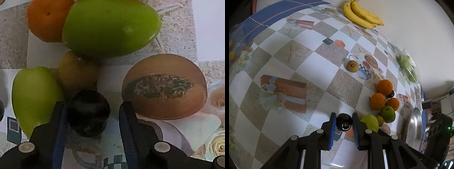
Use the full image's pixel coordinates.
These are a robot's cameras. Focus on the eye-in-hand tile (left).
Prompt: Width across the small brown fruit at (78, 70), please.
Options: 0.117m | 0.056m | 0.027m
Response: 0.027m

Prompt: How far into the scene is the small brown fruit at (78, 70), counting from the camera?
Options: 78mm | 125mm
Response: 125mm

